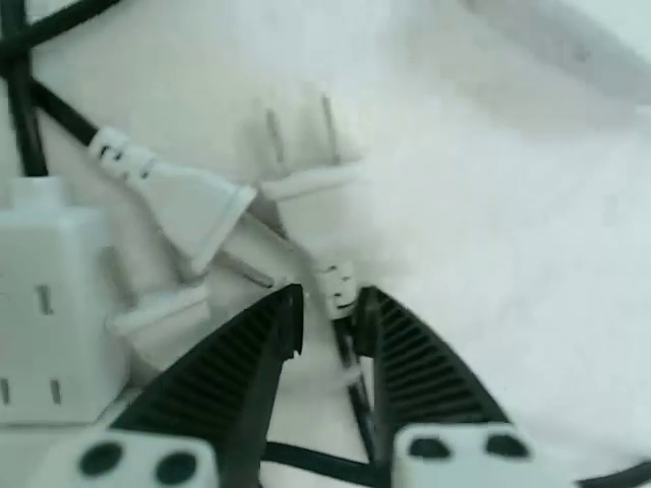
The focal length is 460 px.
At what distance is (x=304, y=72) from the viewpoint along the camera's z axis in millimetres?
107

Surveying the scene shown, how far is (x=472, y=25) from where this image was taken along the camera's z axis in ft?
0.345

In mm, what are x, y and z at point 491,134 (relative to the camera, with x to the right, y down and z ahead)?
(37, -26, 110)

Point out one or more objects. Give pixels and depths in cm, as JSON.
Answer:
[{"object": "ribbed collar", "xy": [335, 286], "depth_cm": 11.5}, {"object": "white plug", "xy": [303, 187], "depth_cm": 10.7}]

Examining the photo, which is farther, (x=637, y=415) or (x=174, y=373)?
(x=637, y=415)

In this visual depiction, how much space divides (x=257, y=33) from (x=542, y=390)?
11.7 centimetres

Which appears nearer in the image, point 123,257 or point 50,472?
point 50,472

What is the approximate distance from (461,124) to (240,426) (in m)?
0.082

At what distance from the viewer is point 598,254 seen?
11.7 cm

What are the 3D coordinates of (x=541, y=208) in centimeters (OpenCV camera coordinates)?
(5.1, -0.9, 11.4)

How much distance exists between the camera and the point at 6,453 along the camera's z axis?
10.7 centimetres

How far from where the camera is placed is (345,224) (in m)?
0.111

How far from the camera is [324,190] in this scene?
0.108 meters

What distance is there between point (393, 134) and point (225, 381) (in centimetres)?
6.7

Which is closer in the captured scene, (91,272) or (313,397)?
(91,272)

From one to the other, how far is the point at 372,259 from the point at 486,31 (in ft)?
0.195

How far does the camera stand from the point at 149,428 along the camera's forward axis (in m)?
0.080

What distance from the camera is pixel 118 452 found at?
0.072 metres
